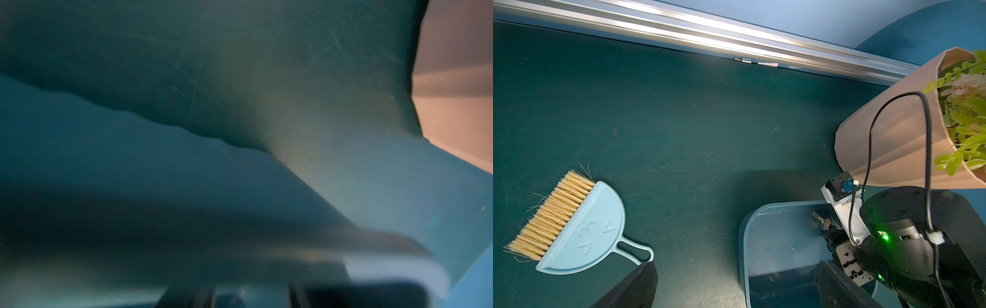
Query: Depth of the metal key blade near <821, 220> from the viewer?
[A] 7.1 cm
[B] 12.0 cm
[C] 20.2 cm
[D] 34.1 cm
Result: D
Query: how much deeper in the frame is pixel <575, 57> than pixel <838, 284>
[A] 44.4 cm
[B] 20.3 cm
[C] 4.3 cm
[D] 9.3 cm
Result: B
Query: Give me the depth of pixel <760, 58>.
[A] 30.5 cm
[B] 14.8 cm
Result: A
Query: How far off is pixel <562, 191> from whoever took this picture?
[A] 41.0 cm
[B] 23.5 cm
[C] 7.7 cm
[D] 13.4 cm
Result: B
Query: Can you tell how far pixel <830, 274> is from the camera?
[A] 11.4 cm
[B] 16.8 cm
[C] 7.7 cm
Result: C
